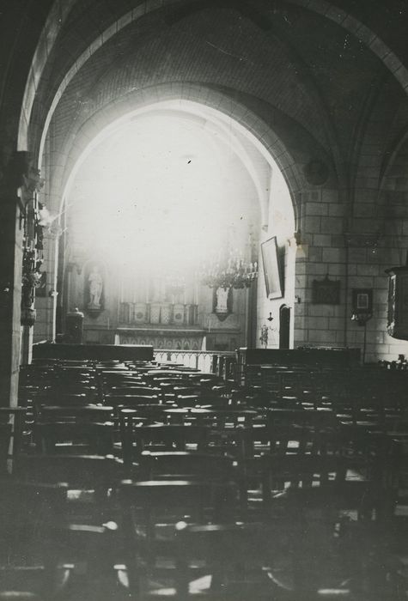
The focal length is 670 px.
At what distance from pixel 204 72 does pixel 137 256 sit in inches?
353

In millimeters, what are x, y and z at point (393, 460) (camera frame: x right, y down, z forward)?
(1054, 889, 3721)

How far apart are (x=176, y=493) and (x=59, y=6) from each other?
7.88 metres

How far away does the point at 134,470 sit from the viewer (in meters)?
3.84

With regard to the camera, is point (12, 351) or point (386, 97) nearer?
point (12, 351)

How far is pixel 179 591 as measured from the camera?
10.3 feet

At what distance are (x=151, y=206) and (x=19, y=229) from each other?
19000mm

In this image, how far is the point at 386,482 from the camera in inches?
143

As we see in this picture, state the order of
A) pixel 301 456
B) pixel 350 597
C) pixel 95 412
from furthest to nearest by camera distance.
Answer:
pixel 95 412 > pixel 301 456 > pixel 350 597

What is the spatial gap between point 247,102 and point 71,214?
29.2 feet

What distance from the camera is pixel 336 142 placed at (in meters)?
19.6

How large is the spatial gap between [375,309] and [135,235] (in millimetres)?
10385

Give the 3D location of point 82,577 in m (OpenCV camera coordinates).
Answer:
(-0.61, 1.39, 3.37)

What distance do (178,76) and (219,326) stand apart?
10426 mm

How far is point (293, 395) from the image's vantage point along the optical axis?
904 cm

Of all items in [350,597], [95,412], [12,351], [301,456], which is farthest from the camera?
[12,351]

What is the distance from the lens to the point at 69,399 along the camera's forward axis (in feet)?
21.4

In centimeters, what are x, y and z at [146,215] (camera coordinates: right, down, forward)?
(-228, -339, 2655)

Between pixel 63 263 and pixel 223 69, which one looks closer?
pixel 223 69

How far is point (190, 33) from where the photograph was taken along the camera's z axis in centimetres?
1736

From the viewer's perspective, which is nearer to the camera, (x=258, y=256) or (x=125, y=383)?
(x=125, y=383)

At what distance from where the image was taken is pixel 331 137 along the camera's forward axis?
64.2ft

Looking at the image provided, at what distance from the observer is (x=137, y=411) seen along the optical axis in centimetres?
501
